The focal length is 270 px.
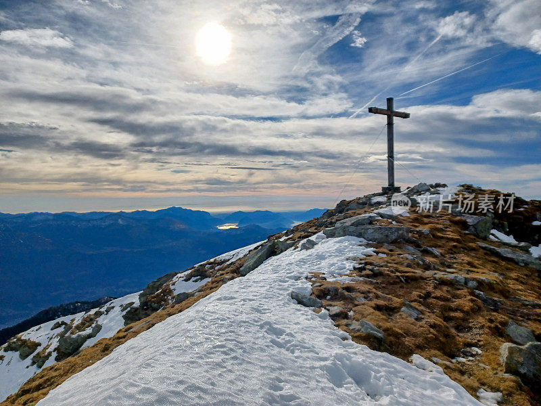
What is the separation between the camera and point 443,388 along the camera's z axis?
8.81m

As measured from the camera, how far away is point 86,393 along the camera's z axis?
7.61m

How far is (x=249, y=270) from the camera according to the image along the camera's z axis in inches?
1009

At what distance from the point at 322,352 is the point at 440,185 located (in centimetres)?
3486

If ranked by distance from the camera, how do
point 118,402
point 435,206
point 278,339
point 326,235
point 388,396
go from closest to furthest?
point 118,402
point 388,396
point 278,339
point 326,235
point 435,206

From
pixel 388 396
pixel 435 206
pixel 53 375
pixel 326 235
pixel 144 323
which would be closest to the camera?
pixel 388 396

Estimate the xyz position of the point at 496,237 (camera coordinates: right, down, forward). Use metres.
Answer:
(21.01, 3.24, 25.20)

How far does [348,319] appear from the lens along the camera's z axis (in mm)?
12258

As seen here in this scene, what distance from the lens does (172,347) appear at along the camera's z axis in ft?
28.4

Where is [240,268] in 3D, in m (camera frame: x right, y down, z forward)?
(-3.34, 7.25, 30.05)

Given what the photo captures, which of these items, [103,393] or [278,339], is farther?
[278,339]

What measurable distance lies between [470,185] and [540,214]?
7314 mm

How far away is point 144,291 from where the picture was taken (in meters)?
49.6

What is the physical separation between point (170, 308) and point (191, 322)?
600 inches

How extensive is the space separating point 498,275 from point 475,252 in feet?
14.8

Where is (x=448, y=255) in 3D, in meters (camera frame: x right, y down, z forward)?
(12.96, 3.83, 19.75)

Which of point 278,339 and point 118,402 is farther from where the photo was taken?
point 278,339

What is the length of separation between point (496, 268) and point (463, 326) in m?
9.61

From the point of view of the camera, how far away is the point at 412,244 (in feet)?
69.5

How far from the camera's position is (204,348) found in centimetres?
861

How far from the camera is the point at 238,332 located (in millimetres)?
10148

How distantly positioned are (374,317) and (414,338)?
164 cm

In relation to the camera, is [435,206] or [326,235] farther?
[435,206]
